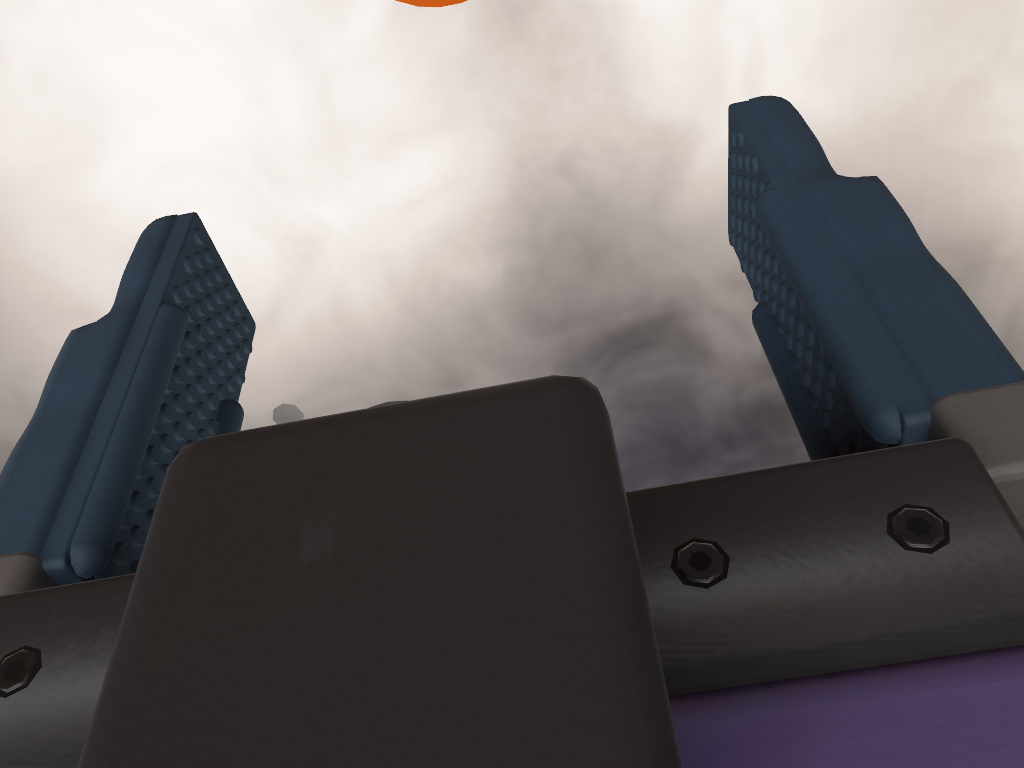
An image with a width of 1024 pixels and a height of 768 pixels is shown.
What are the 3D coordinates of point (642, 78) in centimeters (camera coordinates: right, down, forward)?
(4.4, -10.4, 28.2)

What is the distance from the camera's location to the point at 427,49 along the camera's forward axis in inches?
10.65

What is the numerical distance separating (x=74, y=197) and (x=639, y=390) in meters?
0.24

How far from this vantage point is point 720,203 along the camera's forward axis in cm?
31.9

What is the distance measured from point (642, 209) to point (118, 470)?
0.811ft

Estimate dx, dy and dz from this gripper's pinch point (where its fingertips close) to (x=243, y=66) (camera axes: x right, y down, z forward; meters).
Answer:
(-0.080, -0.073, 0.115)

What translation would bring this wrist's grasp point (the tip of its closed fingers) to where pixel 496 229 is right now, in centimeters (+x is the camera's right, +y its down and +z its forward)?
(0.1, -3.0, 16.5)

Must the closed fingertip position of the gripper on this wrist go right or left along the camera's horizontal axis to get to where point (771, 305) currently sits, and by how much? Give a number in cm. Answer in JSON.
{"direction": "right", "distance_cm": 4.9}

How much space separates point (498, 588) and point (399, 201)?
0.912ft

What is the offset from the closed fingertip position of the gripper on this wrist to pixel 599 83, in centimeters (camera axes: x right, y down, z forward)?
(3.7, -7.2, 12.7)

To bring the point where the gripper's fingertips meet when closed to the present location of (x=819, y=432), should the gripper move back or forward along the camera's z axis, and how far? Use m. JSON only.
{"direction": "back", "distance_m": 0.038}

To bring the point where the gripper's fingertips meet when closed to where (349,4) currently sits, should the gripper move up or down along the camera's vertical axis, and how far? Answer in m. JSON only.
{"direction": "up", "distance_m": 0.088}

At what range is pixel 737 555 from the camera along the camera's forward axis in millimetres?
69

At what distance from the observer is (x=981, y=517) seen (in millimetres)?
67

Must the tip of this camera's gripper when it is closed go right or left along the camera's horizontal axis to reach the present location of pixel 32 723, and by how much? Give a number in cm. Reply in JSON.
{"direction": "left", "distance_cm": 3.3}

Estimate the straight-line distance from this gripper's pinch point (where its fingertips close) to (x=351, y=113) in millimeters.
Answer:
151

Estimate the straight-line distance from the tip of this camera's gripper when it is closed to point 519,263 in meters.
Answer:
0.18

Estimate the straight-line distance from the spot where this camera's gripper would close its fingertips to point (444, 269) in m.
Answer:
0.18

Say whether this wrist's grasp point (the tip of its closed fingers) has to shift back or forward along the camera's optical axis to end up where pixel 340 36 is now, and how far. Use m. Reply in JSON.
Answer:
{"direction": "forward", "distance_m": 0.111}

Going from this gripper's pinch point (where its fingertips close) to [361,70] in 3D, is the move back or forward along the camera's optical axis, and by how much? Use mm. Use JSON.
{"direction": "forward", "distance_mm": 119}
